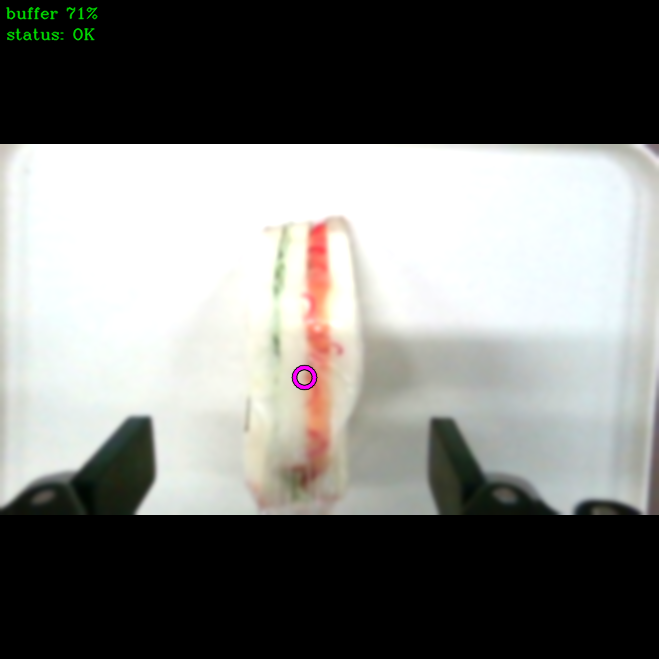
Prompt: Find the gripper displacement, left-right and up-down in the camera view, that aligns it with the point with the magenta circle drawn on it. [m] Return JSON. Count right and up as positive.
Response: {"right_m": 0.002, "up_m": 0.008}

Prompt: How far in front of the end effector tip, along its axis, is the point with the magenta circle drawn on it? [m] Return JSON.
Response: {"result_m": 0.023}

